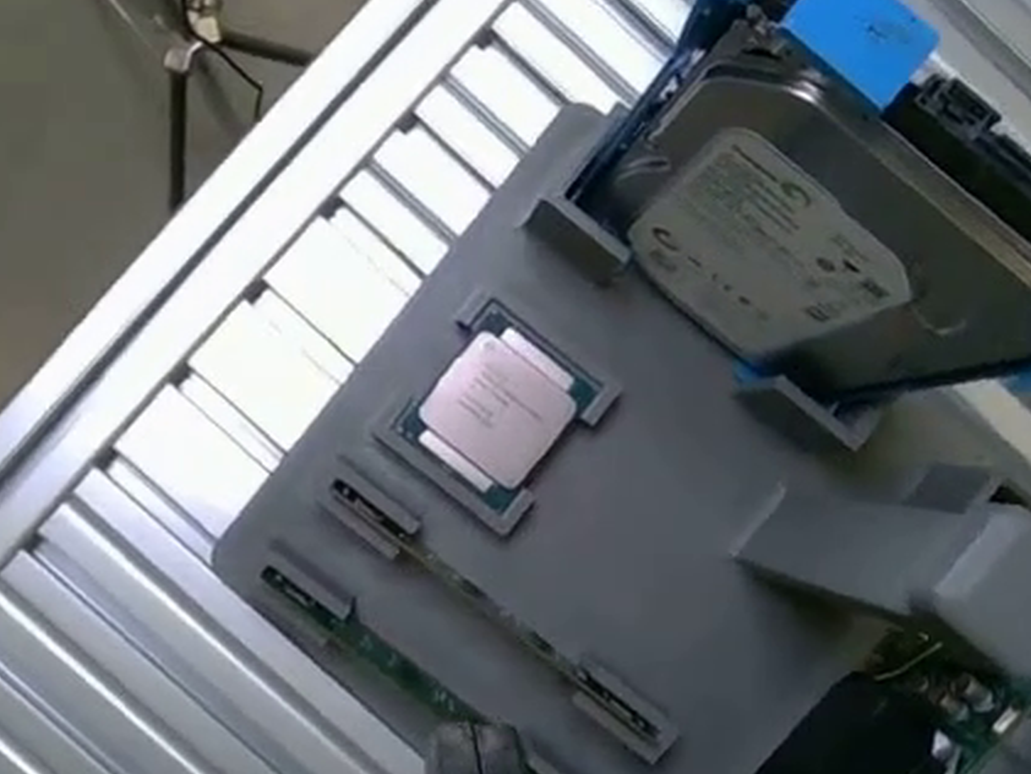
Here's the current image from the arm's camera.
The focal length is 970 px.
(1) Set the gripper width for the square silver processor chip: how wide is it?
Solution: 4.2 cm
